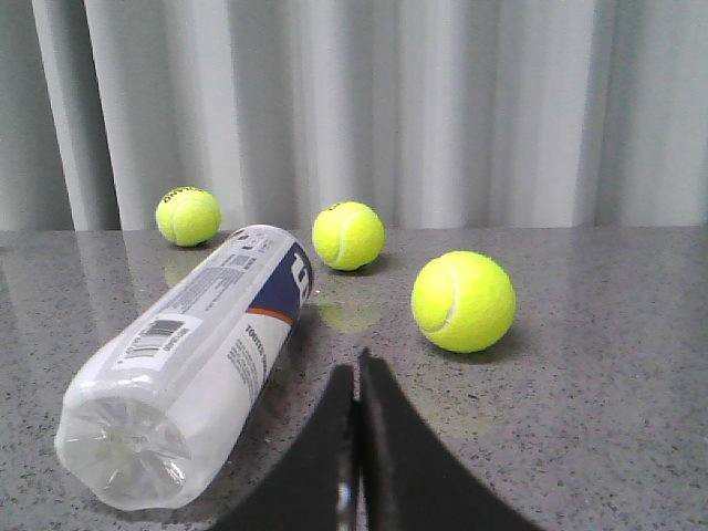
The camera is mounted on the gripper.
> How much distance separates the camera from the ball near (462,302)? In inches, please. No need to be exact. Digits only. Don't guess: give "NOT_FOUND" if it isn't shown.
13
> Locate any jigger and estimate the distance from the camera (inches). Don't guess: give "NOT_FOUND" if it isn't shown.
NOT_FOUND
